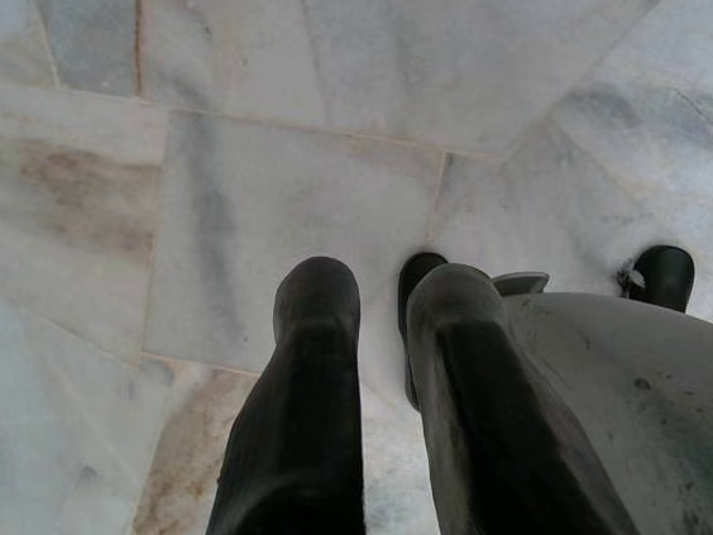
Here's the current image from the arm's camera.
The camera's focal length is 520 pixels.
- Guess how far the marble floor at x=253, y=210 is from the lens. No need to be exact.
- 0.64 meters, roughly.
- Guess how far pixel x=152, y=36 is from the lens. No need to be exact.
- 0.62 meters, roughly.
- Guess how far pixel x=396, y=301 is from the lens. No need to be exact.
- 0.64 meters, roughly.
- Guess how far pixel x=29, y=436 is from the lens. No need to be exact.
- 0.69 meters, roughly.
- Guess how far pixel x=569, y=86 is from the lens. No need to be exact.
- 0.61 meters, roughly.
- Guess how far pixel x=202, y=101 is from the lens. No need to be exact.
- 0.62 meters, roughly.
